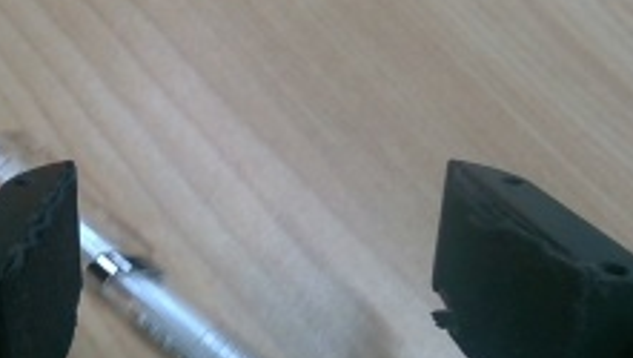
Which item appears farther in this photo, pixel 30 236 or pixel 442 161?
pixel 442 161

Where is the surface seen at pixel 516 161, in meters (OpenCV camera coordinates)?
(0.046, -0.004, 0.158)

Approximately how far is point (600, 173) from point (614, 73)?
3.1 cm

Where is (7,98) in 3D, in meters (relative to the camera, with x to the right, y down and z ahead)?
(-0.081, -0.021, 0.152)

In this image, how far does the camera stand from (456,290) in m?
0.097

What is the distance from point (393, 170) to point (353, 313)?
36 mm

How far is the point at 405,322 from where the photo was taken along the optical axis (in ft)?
0.453

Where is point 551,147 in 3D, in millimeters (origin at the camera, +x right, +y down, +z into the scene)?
(55, -8, 161)

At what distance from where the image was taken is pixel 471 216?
0.305 feet

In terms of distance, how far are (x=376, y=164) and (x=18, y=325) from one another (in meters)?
0.104

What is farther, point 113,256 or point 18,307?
point 113,256

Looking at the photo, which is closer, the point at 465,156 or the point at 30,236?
the point at 30,236

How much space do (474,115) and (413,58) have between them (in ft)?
0.071

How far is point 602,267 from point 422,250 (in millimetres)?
73

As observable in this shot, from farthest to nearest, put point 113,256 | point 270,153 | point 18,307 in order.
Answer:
point 270,153 → point 113,256 → point 18,307

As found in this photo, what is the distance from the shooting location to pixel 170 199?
0.474ft

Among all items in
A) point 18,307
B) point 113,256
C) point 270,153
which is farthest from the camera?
point 270,153

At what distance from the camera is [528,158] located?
159mm

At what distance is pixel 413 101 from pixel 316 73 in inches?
1.01

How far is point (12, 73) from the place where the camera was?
0.156 metres

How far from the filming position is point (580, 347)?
0.239ft

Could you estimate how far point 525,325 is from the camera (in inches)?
3.19

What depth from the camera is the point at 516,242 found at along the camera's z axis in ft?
0.271
